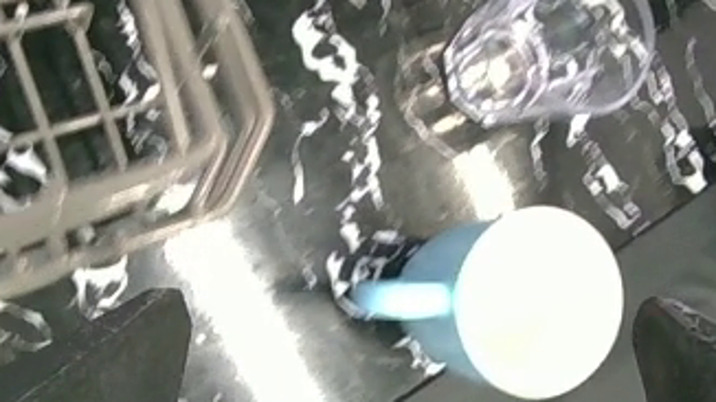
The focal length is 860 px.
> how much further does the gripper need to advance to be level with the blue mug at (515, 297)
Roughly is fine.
approx. 5 in
